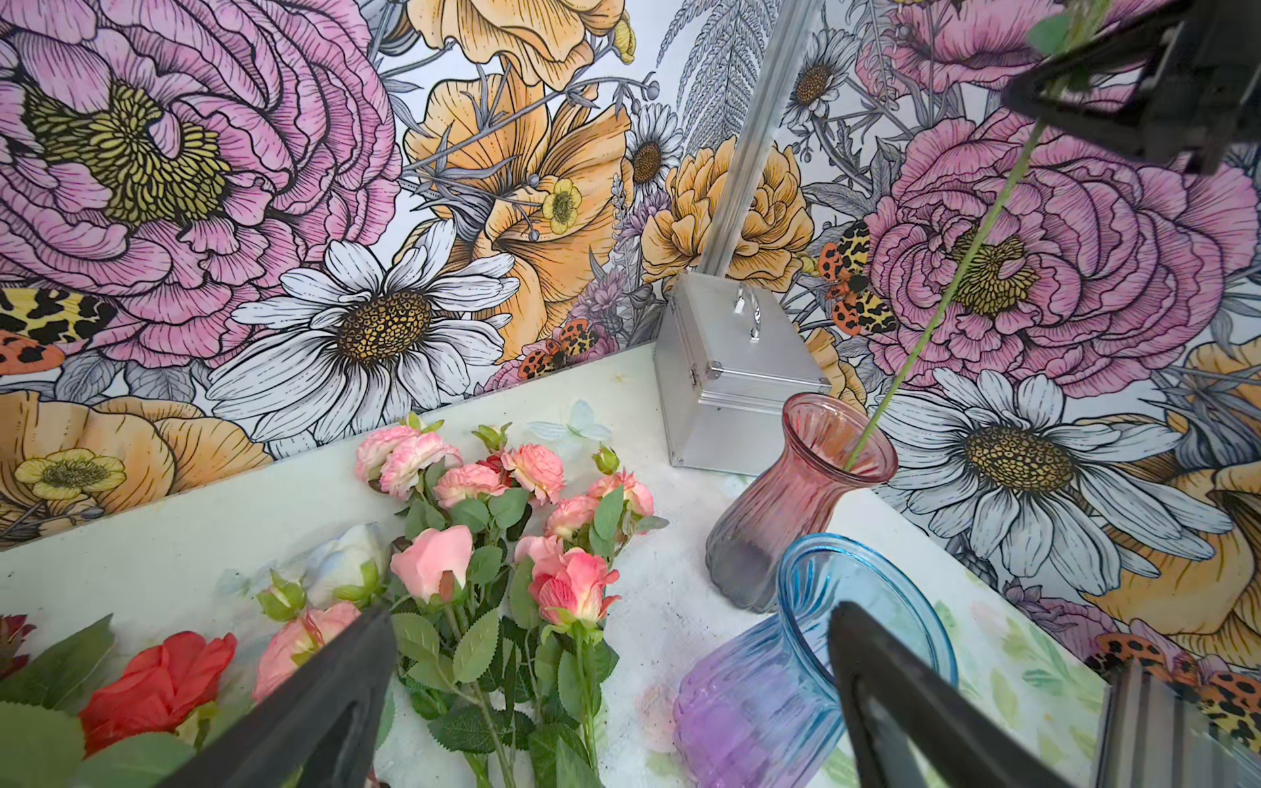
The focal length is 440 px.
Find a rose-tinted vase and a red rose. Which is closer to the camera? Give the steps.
Rose-tinted vase: pixel (781, 510), depth ≈ 41.5 cm
Red rose: pixel (168, 682), depth ≈ 29.8 cm
Depths: 29.8 < 41.5
Closer to the camera: red rose
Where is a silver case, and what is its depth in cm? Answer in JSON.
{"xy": [729, 379], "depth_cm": 52.3}
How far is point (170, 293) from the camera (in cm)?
36.8
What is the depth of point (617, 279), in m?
0.714
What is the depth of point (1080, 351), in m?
0.500
